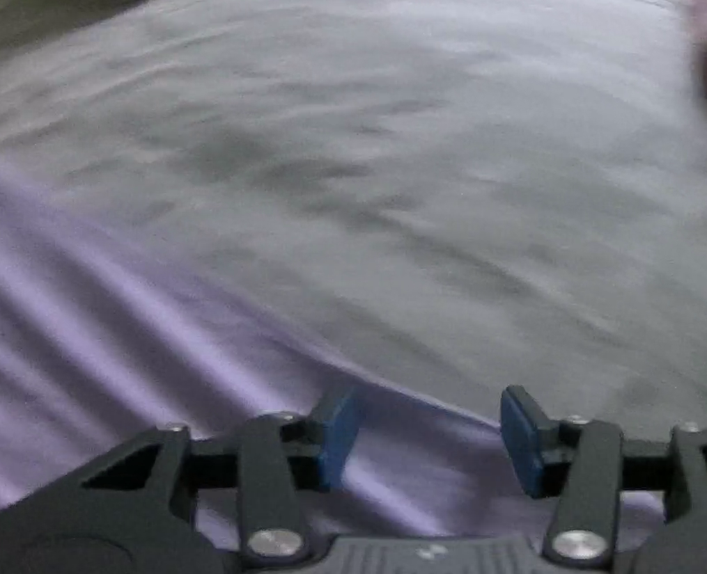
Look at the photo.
**Which of the point at 423,531 or the point at 587,237 is the shorter distance from the camera?**
the point at 423,531

**Which of the point at 508,30 or the point at 60,378 is the shorter distance from the camera?**
the point at 60,378

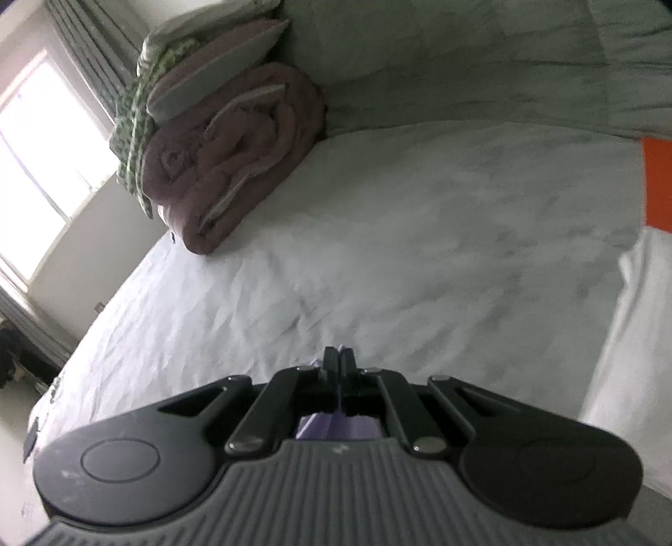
**Which of the point at 159,334 or the point at 525,195 is the shorter distance from the camera?**
the point at 525,195

**Which of the point at 275,84 or the point at 544,354 is the shorter distance from the camera?**
the point at 544,354

